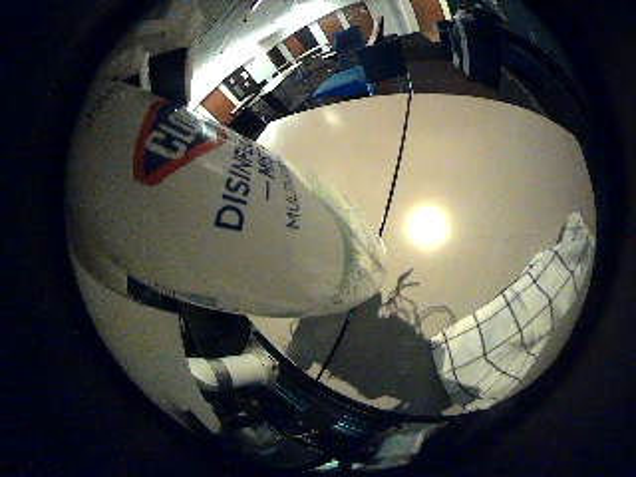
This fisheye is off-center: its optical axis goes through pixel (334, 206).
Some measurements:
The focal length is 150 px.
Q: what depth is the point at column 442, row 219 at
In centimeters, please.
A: Estimated at 23.6 centimeters.
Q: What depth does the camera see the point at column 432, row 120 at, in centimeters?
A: Its depth is about 34.6 centimeters.
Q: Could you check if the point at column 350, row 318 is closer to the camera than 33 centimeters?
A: Yes
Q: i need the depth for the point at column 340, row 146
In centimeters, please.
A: 44.6 centimeters.
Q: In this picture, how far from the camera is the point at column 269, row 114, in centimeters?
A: That's 229.9 centimeters.
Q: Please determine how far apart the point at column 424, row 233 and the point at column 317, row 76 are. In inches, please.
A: 186.4 inches or so.
